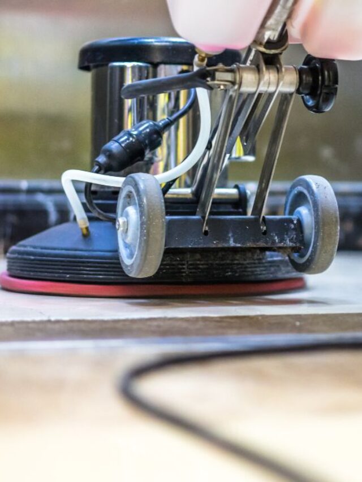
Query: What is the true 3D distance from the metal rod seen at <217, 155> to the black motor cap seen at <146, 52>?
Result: 0.26 metres
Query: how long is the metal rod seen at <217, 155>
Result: 0.20 metres
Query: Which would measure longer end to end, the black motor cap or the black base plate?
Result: the black base plate
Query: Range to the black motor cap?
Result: 1.42 metres
